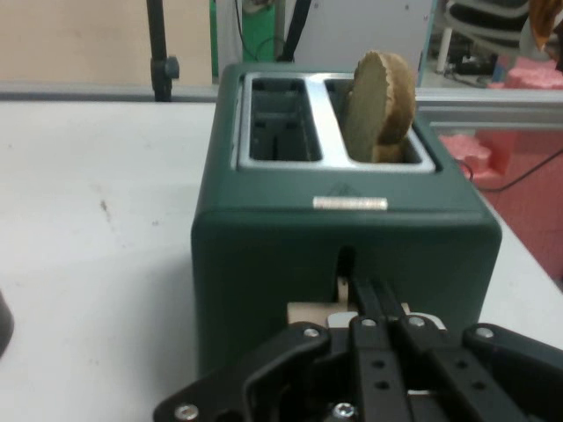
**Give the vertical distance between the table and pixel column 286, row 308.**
About 11.8 cm.

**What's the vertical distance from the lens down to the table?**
About 27.1 cm.

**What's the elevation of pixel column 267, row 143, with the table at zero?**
About 11.6 cm.

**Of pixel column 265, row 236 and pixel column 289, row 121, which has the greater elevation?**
Pixel column 265, row 236.

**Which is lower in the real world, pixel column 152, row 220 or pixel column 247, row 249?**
Pixel column 152, row 220.

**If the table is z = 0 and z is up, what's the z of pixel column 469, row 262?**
About 14.1 cm.

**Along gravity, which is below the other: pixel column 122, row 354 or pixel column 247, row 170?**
Pixel column 122, row 354.

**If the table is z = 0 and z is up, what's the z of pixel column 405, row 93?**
About 18.4 cm.

